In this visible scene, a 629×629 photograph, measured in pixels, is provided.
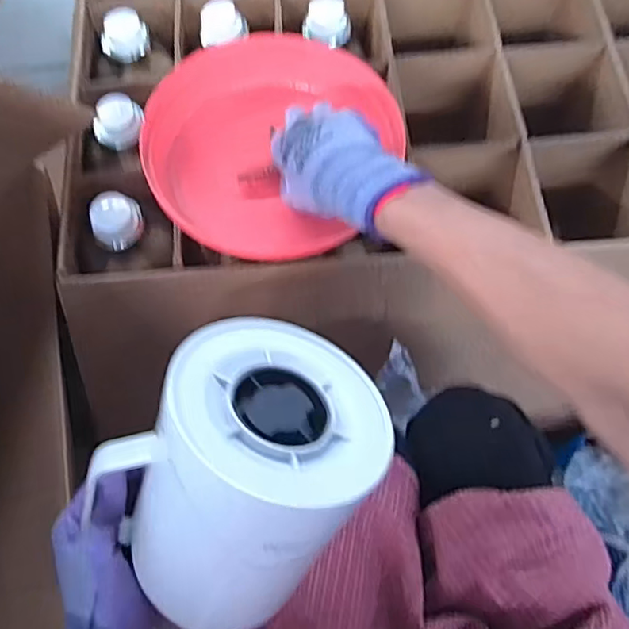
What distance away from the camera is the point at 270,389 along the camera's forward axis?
331 millimetres

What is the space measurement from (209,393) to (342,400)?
79 mm

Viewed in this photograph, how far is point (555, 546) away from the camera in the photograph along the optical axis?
16.31 inches

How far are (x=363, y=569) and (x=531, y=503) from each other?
4.81 inches

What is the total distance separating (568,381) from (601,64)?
0.473 metres

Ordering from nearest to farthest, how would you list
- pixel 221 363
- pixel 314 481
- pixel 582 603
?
pixel 314 481, pixel 221 363, pixel 582 603

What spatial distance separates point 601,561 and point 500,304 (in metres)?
0.218

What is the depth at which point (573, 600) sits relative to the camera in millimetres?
391

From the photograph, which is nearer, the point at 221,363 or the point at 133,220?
the point at 221,363

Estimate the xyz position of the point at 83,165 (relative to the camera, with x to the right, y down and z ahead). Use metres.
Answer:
(-0.258, -0.166, 0.601)

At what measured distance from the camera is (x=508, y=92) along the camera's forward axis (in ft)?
1.967

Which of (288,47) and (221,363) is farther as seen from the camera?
(288,47)

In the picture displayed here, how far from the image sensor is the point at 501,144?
1.933 feet

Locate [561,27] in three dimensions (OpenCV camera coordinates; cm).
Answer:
(29.6, -35.0, 71.1)

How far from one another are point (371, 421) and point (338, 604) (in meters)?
0.150

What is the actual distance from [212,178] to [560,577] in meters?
0.407

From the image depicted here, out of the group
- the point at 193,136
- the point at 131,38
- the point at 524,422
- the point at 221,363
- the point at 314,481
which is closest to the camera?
the point at 314,481

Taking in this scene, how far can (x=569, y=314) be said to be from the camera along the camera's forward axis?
0.989ft

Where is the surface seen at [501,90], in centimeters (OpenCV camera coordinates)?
(19.1, -23.5, 60.7)

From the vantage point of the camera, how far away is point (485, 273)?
1.104 feet

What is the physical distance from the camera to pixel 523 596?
15.64 inches

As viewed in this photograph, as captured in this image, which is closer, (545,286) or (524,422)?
(545,286)

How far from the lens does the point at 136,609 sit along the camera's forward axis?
0.366 meters
